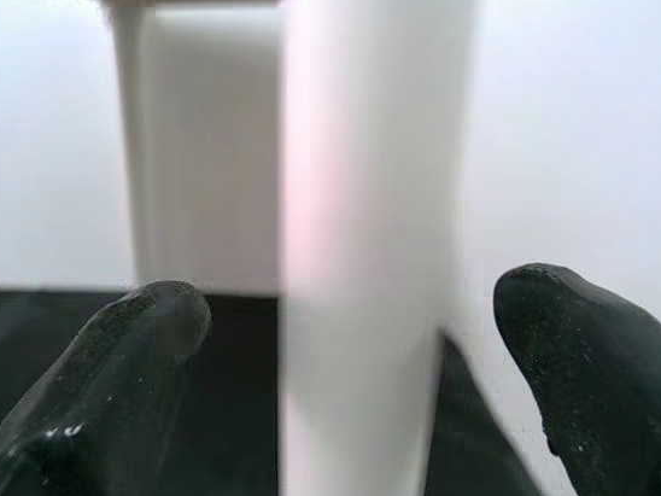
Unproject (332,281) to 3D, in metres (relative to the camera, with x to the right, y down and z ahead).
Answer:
(0.000, 0.007, 0.098)

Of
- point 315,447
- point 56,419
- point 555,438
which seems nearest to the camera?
point 56,419

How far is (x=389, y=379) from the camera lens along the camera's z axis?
0.103 meters

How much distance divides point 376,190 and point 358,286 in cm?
1.9

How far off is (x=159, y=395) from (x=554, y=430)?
0.062 metres

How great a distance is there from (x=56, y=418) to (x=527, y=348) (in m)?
0.075

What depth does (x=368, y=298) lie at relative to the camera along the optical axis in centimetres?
9.8

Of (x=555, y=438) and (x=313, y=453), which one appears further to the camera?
(x=313, y=453)

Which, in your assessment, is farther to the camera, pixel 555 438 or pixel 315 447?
pixel 315 447

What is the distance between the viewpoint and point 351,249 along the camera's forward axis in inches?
3.76

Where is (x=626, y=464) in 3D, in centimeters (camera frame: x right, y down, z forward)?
(3.8, 2.7, 6.4)

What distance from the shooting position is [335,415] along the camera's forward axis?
0.340 ft

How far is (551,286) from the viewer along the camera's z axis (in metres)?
0.084

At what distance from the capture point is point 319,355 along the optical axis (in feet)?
0.334

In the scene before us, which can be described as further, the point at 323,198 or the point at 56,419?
the point at 323,198

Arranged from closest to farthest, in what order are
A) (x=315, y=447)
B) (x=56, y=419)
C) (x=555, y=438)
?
(x=56, y=419) < (x=555, y=438) < (x=315, y=447)

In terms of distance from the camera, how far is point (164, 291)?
85mm

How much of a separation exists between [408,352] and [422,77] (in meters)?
0.055

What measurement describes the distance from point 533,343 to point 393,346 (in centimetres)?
2.7

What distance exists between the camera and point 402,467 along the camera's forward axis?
4.43 inches

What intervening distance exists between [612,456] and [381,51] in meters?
0.071

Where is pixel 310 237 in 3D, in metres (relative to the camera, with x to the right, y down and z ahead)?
(-0.004, -0.002, 0.098)

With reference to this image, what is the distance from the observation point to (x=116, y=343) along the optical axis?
0.067 metres
